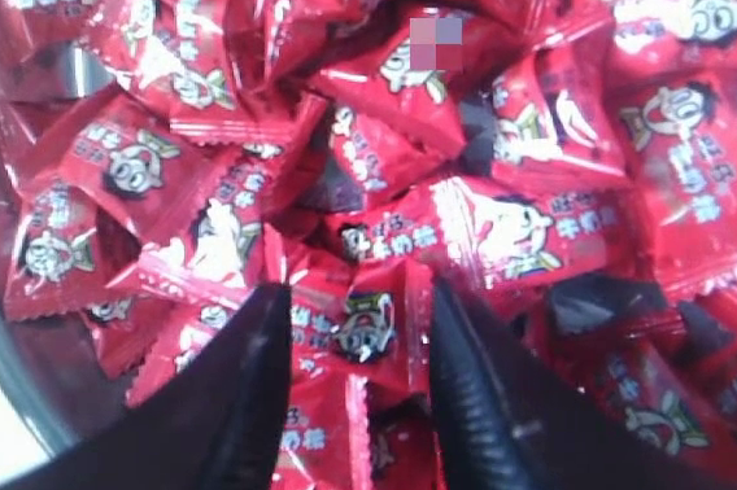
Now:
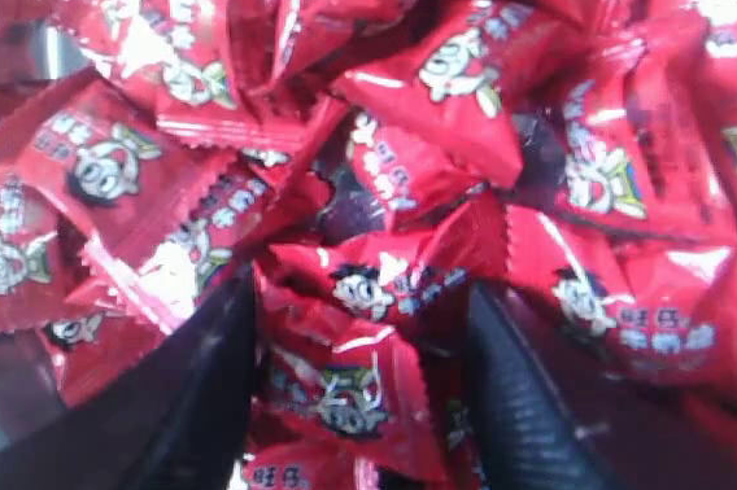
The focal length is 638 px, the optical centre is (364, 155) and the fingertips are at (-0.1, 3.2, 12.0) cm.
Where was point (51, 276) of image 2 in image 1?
[94, 265]
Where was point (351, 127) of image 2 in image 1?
[332, 121]
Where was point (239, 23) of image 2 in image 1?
[234, 37]
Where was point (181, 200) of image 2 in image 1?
[198, 190]
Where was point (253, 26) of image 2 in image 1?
[245, 38]
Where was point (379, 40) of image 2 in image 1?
[350, 47]
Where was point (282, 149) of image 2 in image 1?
[275, 142]
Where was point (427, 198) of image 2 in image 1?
[395, 180]
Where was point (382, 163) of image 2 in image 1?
[357, 150]
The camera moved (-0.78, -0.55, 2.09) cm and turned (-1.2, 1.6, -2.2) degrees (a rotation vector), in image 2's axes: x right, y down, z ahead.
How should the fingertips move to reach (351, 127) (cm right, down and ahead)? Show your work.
Match in image 1: (332, 121)
Lens distortion: small
Without the rotation = (332, 121) rotated by (1.2, -1.6, 2.2) degrees = (316, 106)
Parallax in x = 316 - 351 = -35 px
Pixels from centre = 316 - 364 = -48 px
Depth = (focal length * move right - pixels from centre * move ahead) / parallax = (638 * (-0.78) - (-48) * 2.09) / (-35) = (-497.64 - (-100.32)) / (-35) = -397.32 / (-35) = 11.4 cm
Right of the camera = (x - centre x) * depth / focal length = (351 - 364) * 11.4 / 638 = -0.2 cm
Down from the camera = (y - centre y) * depth / focal length = (127 - 155) * 11.4 / 638 = -0.5 cm
From the fingertips = (right, down, depth) - fingertips = (-0.2, -0.5, 11.4) - (-0.1, 3.2, 12.0) = (-0.1, -3.7, -0.6) cm
Between the fingers? no
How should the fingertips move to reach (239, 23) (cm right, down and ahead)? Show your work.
Match in image 1: (234, 37)
Lens distortion: small
Without the rotation = (234, 37) rotated by (1.2, -1.6, 2.2) degrees = (220, 17)
Parallax in x = 220 - 239 = -19 px
Pixels from centre = 220 - 364 = -144 px
Depth = (focal length * move right - pixels from centre * move ahead) / parallax = (638 * (-0.78) - (-144) * 2.09) / (-19) = (-497.64 - (-300.96)) / (-19) = -196.68 / (-19) = 10.4 cm
Right of the camera = (x - centre x) * depth / focal length = (239 - 364) * 10.4 / 638 = -2.0 cm
Down from the camera = (y - centre y) * depth / focal length = (23 - 155) * 10.4 / 638 = -2.2 cm
From the fingertips = (right, down, depth) - fingertips = (-2.0, -2.2, 10.4) - (-0.1, 3.2, 12.0) = (-1.9, -5.4, -1.6) cm
Between the fingers? no
